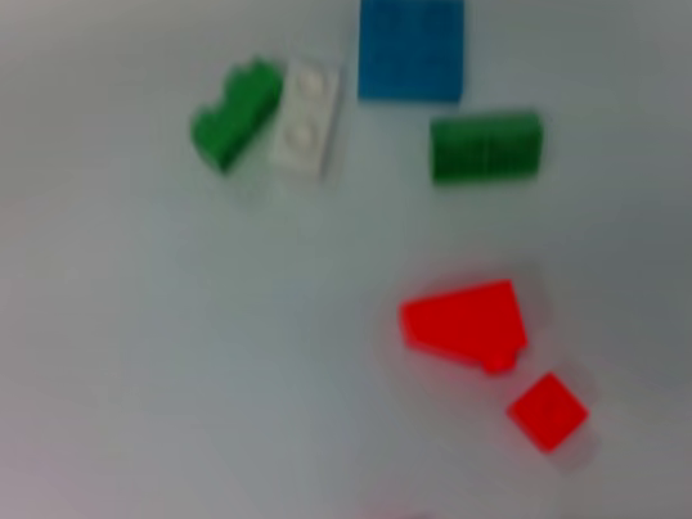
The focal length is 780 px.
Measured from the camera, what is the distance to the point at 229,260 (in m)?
0.229

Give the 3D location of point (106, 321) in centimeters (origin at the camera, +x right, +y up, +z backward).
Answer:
(-6.9, -1.8, -22.6)

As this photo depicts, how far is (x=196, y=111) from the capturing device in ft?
0.788

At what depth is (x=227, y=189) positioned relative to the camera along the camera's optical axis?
0.769 feet

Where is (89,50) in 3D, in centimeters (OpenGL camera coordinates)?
(-7.9, 6.5, -24.5)

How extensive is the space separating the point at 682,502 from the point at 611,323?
52 mm

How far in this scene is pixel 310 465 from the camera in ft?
0.708

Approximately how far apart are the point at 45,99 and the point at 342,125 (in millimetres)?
91

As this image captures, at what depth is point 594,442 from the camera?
0.216 metres

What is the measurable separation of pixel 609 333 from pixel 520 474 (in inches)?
1.88

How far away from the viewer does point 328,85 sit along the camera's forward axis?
0.760 ft

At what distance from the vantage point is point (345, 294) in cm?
22.7

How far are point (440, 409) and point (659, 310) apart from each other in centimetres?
7.0

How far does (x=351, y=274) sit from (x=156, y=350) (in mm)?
60

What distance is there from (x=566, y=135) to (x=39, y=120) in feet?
0.525

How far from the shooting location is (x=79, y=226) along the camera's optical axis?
23.2 cm

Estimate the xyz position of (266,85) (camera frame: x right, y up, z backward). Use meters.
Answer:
(-0.023, 0.050, -0.226)

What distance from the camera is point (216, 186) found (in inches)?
9.23
